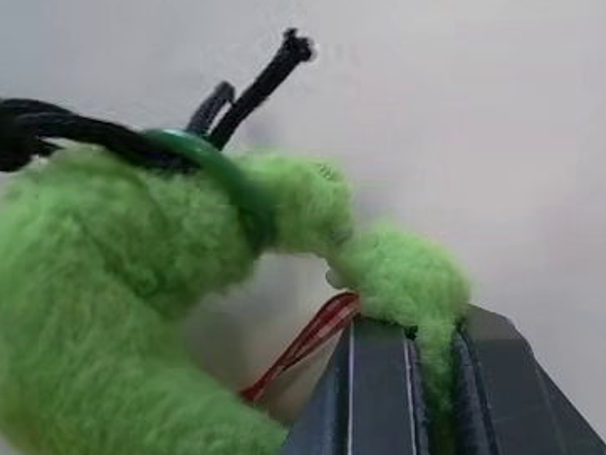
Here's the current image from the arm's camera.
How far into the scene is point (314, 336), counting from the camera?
It's 11.2 centimeters away.

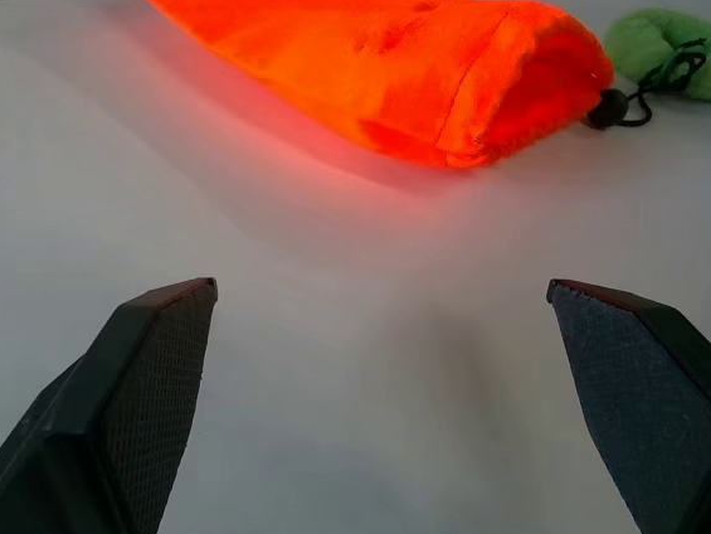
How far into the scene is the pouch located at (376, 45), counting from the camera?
It's 15.6 centimeters away.

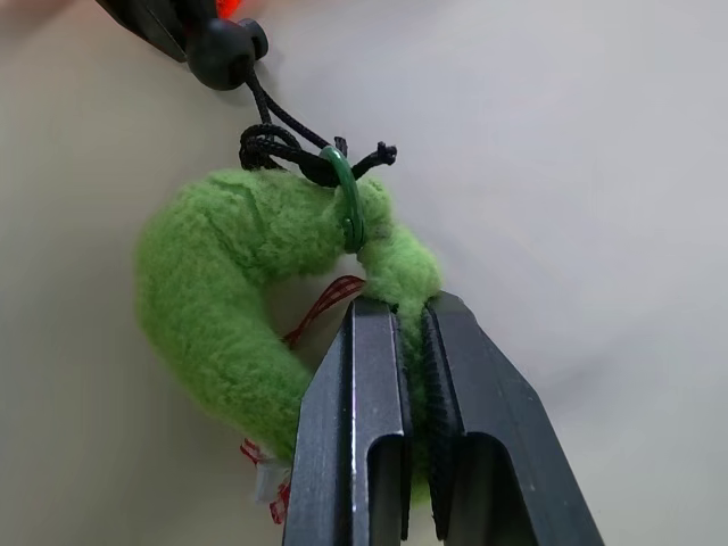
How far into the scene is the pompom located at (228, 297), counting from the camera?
It's 8.7 centimeters away.

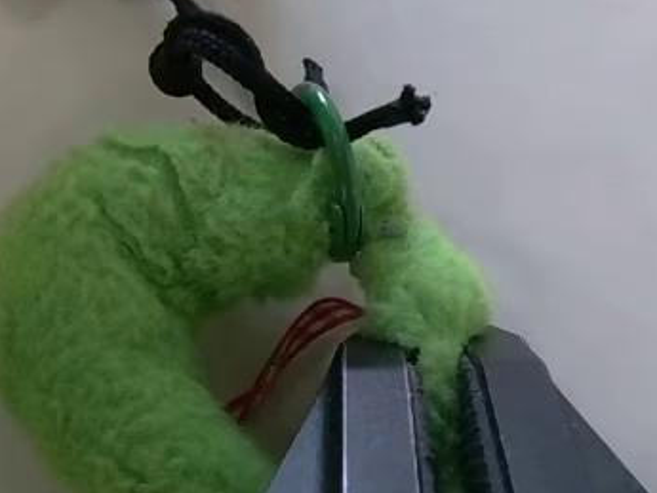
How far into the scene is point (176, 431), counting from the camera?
It's 8.4 centimeters away.

